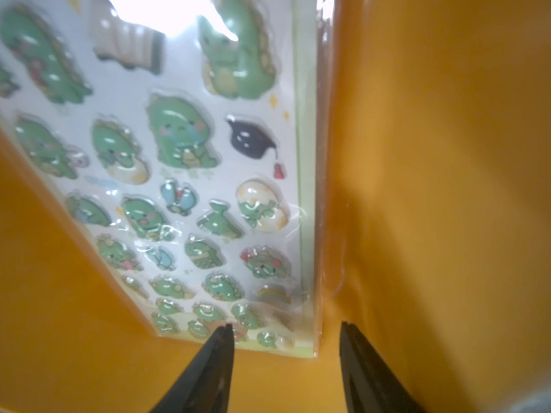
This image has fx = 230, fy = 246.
The left-right offset of the green dinosaur sticker sheet @ 183,143 with respect to the end effector is 0.033 m to the left.
The forward offset of the green dinosaur sticker sheet @ 183,143 from the gripper's fingertips along the approach axis is 0.010 m.
